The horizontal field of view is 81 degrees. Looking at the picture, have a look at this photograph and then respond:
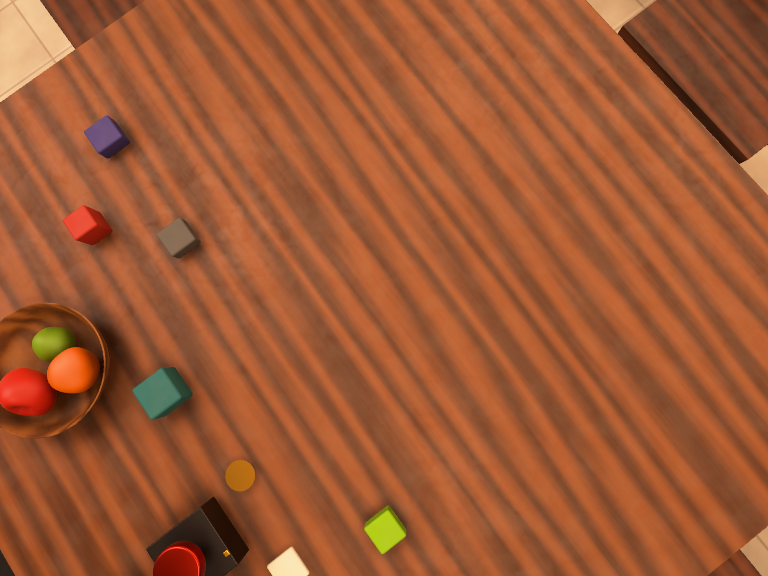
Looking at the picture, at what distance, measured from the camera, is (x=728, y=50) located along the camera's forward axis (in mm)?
1098

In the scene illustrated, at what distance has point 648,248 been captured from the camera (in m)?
0.75

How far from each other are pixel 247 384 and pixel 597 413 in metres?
0.57

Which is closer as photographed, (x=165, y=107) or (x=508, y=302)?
(x=508, y=302)

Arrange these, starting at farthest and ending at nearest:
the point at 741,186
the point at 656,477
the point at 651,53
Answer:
the point at 651,53 → the point at 741,186 → the point at 656,477

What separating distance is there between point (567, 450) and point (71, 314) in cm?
83.0

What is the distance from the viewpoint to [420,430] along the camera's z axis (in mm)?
727

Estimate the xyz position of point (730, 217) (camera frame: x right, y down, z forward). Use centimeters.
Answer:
(57.2, -11.6, 74.8)

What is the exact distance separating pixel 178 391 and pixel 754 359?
91.1 cm

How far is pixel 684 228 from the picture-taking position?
0.75 m

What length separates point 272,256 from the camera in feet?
2.54

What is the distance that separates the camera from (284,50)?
0.82 meters

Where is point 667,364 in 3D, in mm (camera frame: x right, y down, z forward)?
(453, 122, 723)

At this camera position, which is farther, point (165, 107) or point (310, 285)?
point (165, 107)

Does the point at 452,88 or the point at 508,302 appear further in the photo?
the point at 452,88

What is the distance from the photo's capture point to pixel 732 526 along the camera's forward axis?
2.263 ft

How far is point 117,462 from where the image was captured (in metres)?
0.74

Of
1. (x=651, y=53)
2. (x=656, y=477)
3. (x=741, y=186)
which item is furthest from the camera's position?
(x=651, y=53)

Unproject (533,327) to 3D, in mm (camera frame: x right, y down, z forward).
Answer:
(244, 64, 740)

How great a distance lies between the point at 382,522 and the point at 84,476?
492 mm

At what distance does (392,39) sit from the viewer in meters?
0.81

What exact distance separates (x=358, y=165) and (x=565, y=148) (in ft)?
1.17

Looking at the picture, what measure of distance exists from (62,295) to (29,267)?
0.264 feet
